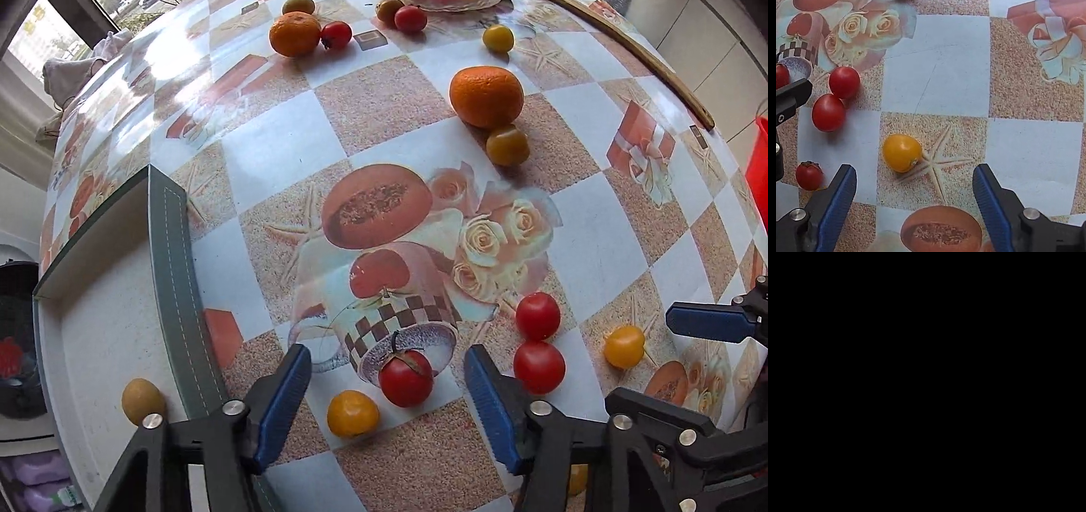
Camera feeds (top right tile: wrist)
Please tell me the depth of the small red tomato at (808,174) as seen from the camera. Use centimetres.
13.2

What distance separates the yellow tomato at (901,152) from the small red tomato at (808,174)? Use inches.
2.6

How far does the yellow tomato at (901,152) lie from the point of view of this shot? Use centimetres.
12.4

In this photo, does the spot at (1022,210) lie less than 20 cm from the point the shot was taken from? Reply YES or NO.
YES.

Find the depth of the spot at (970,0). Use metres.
0.131

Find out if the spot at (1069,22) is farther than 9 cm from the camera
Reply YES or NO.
YES.

